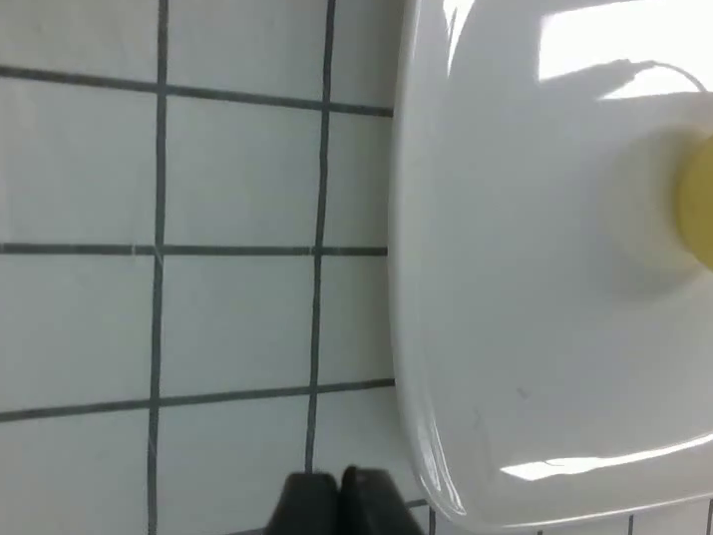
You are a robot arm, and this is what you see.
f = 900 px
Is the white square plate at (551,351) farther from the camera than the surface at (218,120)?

Yes

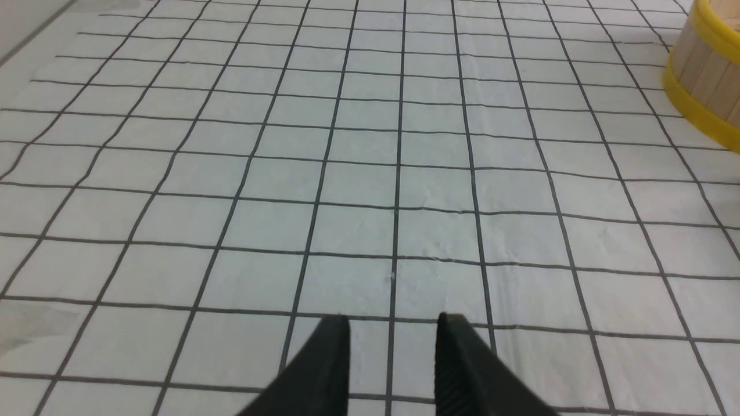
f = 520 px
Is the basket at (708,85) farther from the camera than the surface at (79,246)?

Yes

